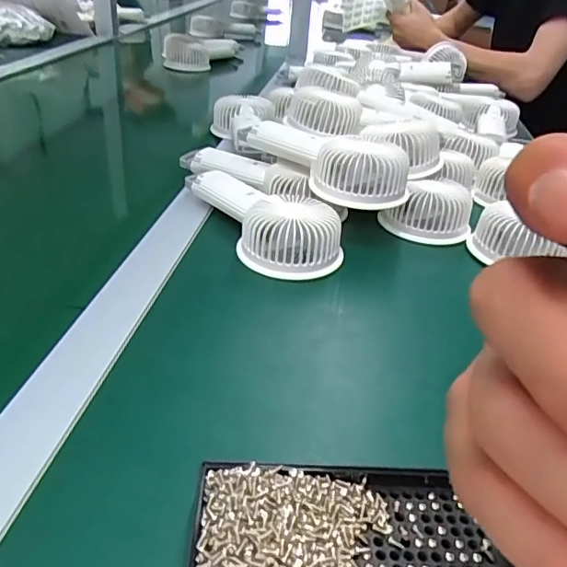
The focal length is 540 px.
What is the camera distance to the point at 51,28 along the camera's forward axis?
103.2 cm

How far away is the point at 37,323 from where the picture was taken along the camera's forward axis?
1323 millimetres

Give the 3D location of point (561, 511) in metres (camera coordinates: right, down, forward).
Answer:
(0.058, 0.047, 0.111)

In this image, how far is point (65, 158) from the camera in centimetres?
121.4

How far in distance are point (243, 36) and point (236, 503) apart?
1.28 meters

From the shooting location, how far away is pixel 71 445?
0.53 metres

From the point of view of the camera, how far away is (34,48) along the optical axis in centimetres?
101.0

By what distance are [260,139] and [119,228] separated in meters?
0.93

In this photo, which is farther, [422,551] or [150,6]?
[150,6]

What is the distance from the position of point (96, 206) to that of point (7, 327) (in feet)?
1.16

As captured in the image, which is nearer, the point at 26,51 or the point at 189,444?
the point at 189,444

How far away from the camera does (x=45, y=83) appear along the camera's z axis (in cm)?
107.4

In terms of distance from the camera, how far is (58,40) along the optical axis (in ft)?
3.47

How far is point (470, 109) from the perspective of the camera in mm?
796

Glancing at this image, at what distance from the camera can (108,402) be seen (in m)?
0.54

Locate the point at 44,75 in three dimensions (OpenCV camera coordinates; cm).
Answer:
(-46.9, -40.9, 105.2)

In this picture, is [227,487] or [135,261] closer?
[227,487]

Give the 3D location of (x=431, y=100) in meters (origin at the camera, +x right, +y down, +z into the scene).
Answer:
(0.211, -0.261, 0.766)

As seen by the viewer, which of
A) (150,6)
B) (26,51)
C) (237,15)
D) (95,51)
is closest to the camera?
(26,51)

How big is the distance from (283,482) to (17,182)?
1161mm

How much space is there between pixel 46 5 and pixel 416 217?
0.97m

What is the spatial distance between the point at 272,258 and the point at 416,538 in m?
0.24

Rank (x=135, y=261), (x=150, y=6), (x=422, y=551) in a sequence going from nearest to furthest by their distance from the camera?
(x=422, y=551), (x=135, y=261), (x=150, y=6)
